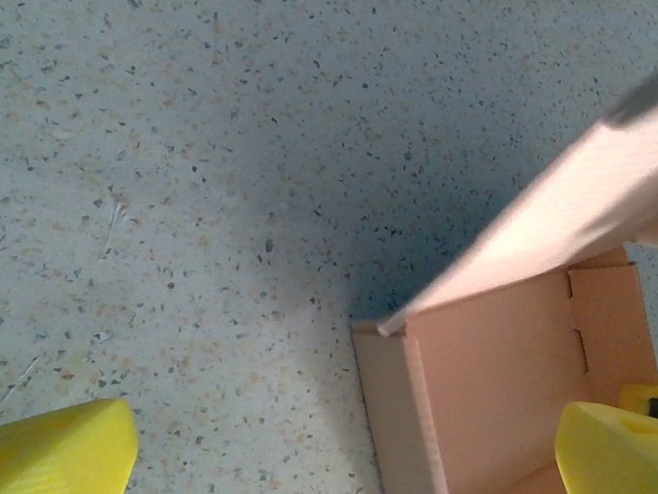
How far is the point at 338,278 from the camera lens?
0.673 feet

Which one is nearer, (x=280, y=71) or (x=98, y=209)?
(x=98, y=209)

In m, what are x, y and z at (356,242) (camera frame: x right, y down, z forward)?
(0.013, -0.002, 0.211)

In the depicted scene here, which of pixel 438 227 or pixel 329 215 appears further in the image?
pixel 438 227

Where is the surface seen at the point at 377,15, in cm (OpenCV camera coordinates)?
(2.4, -11.5, 23.2)

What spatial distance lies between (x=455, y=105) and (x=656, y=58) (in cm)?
21.3

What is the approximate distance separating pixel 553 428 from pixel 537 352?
0.140 feet

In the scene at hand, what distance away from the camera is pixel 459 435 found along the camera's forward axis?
22.3cm

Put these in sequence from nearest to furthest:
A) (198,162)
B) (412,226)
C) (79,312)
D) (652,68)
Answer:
(79,312) → (198,162) → (412,226) → (652,68)

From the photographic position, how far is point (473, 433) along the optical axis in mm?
227

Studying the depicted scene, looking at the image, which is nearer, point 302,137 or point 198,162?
point 198,162

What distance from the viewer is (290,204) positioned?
199mm

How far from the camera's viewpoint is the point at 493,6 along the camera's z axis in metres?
0.271

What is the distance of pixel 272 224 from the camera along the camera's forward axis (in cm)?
19.5

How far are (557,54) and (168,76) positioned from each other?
9.43 inches

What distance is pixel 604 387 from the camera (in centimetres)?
25.8

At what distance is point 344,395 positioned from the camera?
20.0 centimetres

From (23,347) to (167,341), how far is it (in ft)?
0.146

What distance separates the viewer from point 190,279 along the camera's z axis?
17.7cm

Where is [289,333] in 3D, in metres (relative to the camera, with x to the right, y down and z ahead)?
(-0.016, 0.036, 0.192)

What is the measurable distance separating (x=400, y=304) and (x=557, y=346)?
108mm

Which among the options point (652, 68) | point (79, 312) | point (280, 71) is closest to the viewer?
point (79, 312)

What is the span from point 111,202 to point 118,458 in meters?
0.105
